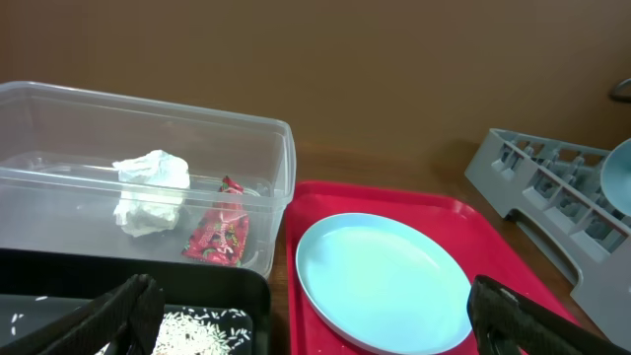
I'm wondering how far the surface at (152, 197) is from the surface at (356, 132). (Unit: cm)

Approximately 43.3 cm.

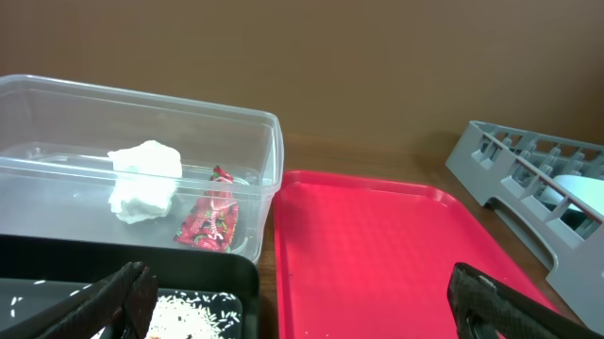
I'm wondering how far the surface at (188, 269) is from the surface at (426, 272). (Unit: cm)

Approximately 26.0 cm.

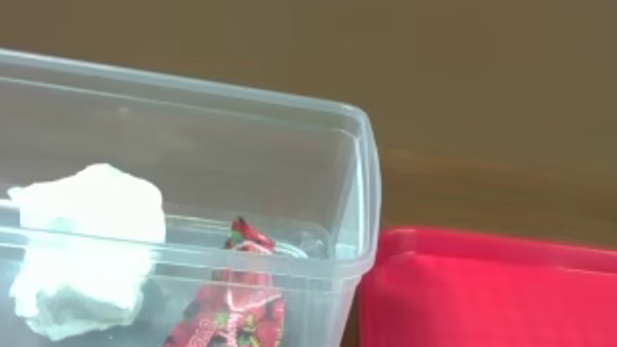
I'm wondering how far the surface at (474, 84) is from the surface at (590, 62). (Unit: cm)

Approximately 11.0 cm.

